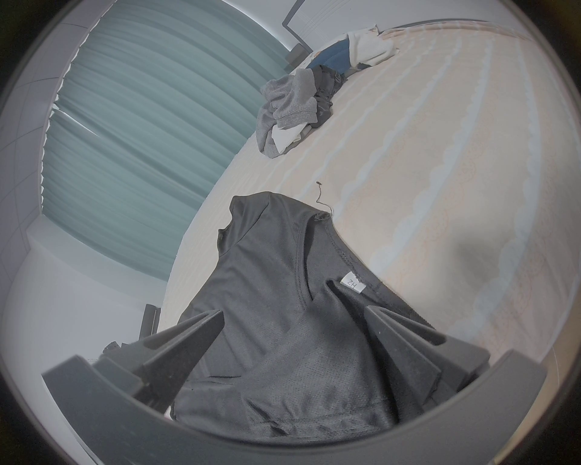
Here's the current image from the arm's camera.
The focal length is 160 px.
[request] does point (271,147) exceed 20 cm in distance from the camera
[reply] yep
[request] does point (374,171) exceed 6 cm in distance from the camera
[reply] yep
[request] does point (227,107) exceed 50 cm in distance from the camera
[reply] yep
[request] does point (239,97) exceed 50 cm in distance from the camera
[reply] yep
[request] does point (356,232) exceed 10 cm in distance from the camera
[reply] yep
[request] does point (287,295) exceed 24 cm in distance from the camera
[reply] nope
